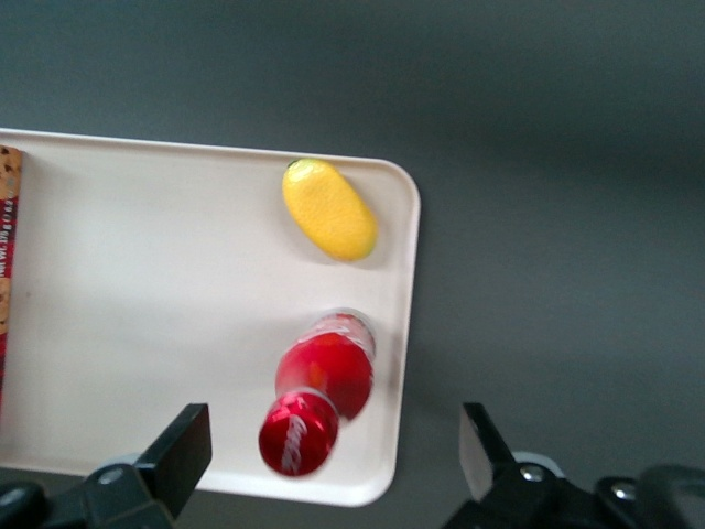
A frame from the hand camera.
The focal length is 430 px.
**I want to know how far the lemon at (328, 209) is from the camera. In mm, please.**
298 millimetres.

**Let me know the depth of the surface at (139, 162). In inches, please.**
13 inches.

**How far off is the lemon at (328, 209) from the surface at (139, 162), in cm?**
17 centimetres.

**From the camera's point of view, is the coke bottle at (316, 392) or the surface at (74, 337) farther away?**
The surface at (74, 337).

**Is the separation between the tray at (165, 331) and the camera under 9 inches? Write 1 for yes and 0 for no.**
0

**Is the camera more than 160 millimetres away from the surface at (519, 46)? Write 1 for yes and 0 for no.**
1

